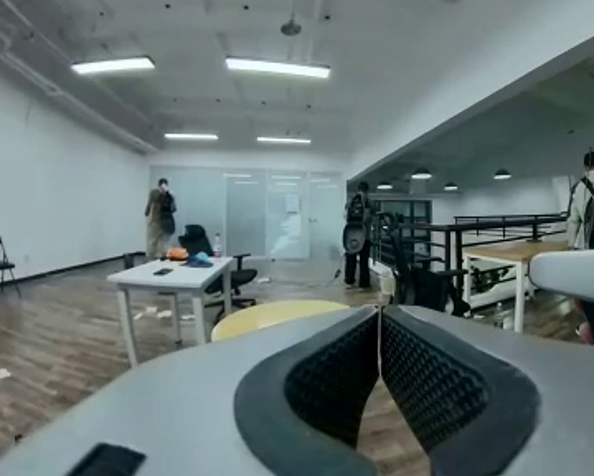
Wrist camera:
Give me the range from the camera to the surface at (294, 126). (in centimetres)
Its depth is about 627.5 centimetres.
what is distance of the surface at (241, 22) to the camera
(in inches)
Estimated at 106.6 inches.
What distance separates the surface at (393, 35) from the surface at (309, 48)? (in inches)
Approximately 52.0 inches.
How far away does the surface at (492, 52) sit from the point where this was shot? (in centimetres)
It's 127.6 centimetres away.
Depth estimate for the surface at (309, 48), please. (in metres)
Its depth is about 3.187 metres.
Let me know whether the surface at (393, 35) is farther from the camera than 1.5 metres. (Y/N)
Y
